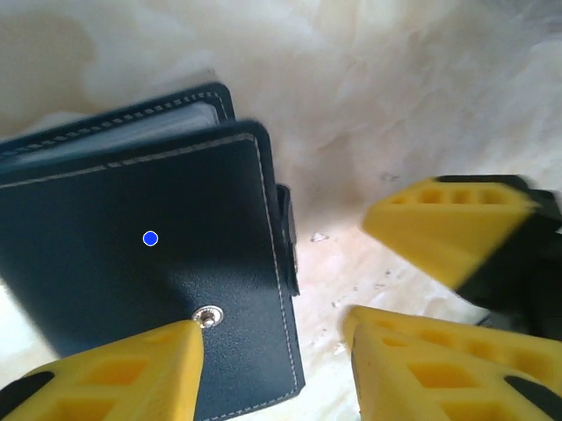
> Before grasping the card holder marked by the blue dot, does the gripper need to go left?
yes
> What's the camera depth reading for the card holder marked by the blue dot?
8.7 centimetres
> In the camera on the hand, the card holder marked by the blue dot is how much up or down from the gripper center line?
up by 2.8 centimetres
